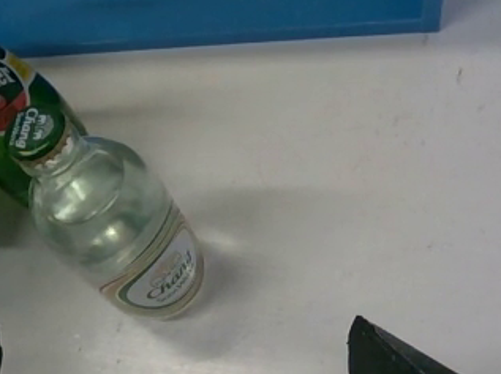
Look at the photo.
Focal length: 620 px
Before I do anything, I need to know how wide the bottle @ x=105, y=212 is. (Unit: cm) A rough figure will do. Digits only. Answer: 6
